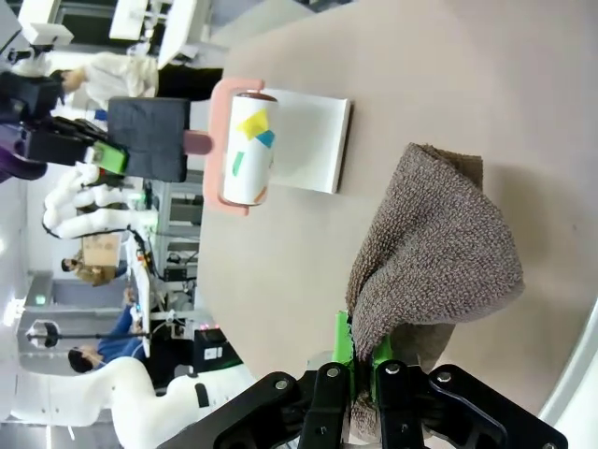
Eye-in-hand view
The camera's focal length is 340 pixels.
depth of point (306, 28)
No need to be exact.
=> 42 cm
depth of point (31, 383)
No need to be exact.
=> 47 cm
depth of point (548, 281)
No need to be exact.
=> 18 cm
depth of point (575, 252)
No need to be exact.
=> 17 cm
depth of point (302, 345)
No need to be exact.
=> 43 cm
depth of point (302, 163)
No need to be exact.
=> 36 cm
